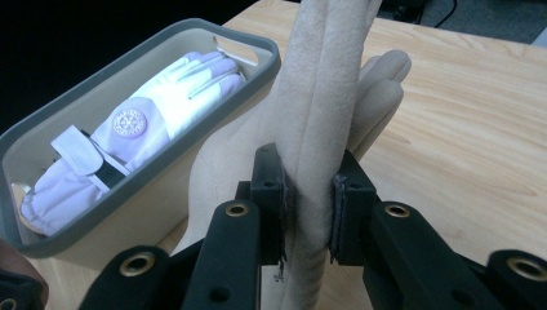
From this vantage point, how far off is the point at <61, 74>?
18.9 inches.

What's the distance to the point at <194, 107> from the camera position?
10.6 inches.

Between the point at <372, 120> and the point at <227, 158>, what's the distance?
2.5 inches.

Next, the distance between the point at <410, 155> and the point at <50, 274>.
14.2 inches.

Does the point at <372, 120> fall at a range of less than 2 inches from the camera? Write 1 for yes and 0 for no.
0

Give me the depth of the point at <227, 158>.
5.1 inches.

Is the point at <50, 274> at less than 5 inches from the camera? Write 1 for yes and 0 for no.
0

